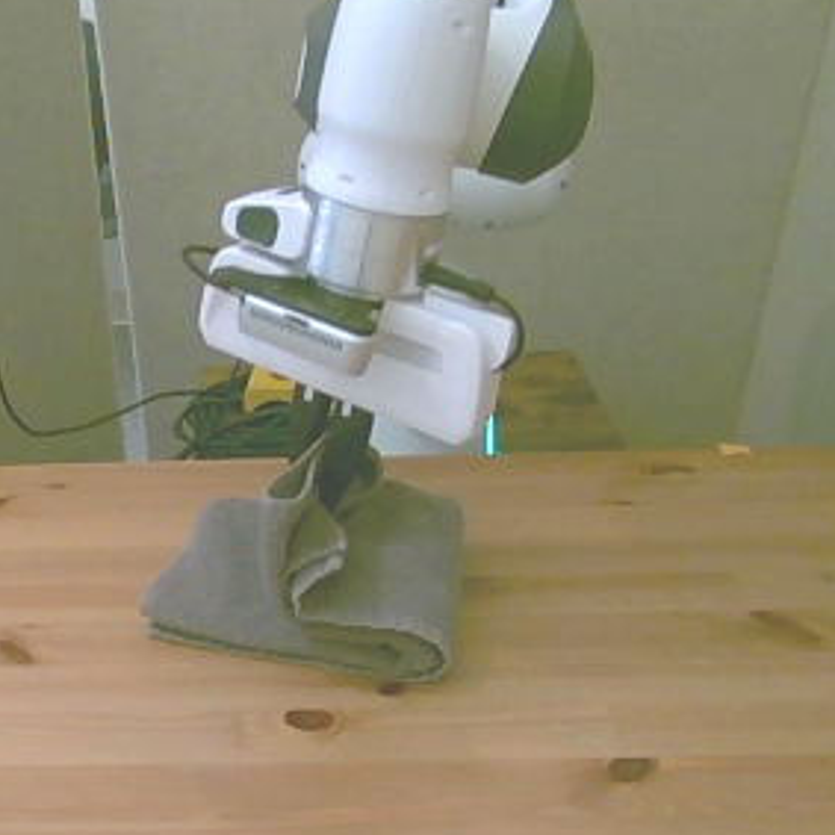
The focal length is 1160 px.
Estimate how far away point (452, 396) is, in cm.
68.0
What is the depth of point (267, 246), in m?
0.69
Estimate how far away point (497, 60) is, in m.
0.68
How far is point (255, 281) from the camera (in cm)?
72.9
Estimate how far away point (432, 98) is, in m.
0.61
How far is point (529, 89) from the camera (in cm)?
68.4
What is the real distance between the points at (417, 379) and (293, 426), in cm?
10.2
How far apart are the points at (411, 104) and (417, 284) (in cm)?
10.5
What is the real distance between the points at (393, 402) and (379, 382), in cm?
1.5
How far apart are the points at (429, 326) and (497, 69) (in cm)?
15.9
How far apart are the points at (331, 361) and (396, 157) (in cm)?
13.3
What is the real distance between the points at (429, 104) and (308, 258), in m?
0.11
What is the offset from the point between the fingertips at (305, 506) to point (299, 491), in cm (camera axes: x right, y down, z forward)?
-0.5, -0.9, -1.6
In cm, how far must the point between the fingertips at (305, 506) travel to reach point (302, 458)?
4.1
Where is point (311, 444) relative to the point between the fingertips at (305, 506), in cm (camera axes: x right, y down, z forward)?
0.2, -3.9, -3.5
